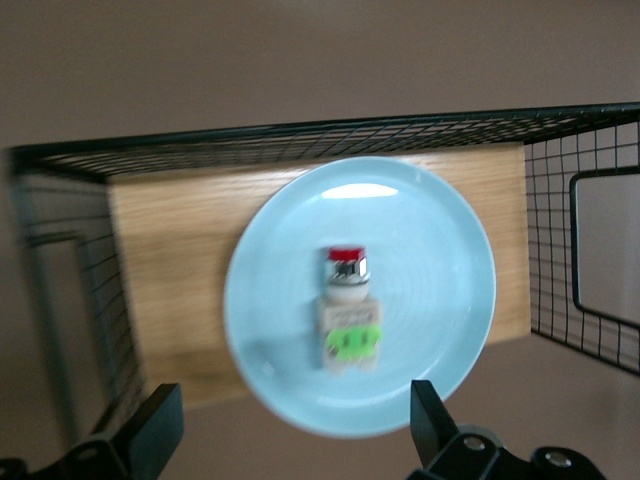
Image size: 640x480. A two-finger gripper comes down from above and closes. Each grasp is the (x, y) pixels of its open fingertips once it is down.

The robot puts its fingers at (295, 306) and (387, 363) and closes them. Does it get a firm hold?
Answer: Yes

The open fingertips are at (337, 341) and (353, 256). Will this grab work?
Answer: No

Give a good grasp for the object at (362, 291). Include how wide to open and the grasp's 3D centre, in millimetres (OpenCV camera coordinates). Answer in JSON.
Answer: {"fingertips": [[303, 313], [389, 301]], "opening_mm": 64, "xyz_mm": [17, 46, 281]}

